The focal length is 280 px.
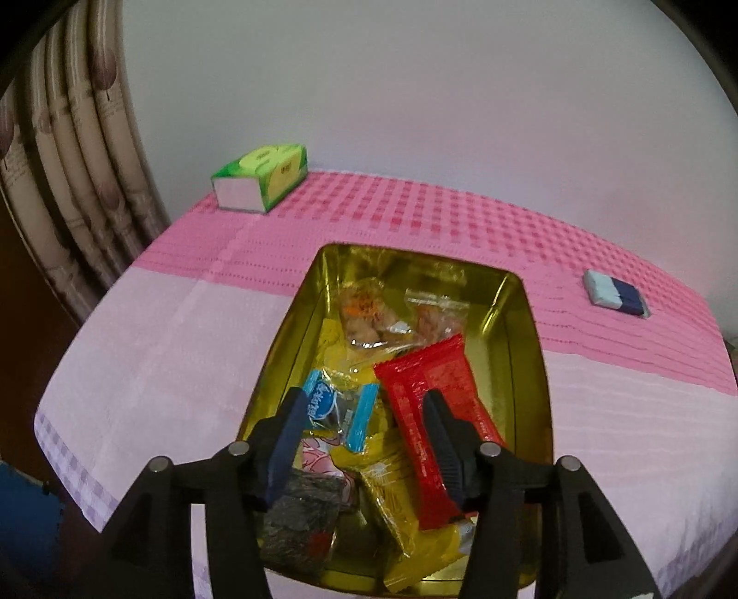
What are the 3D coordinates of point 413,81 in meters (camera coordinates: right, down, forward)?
(0.073, -0.350, 0.306)

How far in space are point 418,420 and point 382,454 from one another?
0.028 metres

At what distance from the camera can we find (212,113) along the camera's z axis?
0.398 metres

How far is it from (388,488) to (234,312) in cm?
20.5

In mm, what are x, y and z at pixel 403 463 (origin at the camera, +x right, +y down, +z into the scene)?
(22, 82, 144)

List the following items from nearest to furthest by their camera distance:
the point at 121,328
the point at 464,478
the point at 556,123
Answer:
the point at 464,478 < the point at 121,328 < the point at 556,123

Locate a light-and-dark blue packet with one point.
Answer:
(613,293)

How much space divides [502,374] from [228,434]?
219mm

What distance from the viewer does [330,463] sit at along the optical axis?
0.147m

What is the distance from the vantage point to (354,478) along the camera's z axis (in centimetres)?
14.0

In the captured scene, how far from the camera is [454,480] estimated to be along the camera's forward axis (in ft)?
0.234

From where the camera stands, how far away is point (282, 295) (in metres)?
0.265

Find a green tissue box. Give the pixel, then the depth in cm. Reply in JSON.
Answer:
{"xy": [263, 178], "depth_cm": 32.7}

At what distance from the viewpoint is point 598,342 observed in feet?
0.760

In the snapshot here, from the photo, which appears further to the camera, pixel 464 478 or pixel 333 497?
pixel 333 497

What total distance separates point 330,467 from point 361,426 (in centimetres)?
3.0

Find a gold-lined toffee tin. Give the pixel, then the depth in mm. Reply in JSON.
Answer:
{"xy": [530, 323], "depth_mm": 187}

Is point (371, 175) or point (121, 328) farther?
point (371, 175)

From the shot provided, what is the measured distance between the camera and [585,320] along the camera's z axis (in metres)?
0.251

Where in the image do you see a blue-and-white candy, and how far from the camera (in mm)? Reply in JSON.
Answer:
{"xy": [336, 406], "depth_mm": 159}

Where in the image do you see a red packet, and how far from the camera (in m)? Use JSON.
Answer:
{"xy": [415, 378], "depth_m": 0.170}

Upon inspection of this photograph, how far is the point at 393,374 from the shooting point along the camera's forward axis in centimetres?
17.6

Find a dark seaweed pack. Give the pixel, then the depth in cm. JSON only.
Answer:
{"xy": [300, 516], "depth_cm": 10.8}
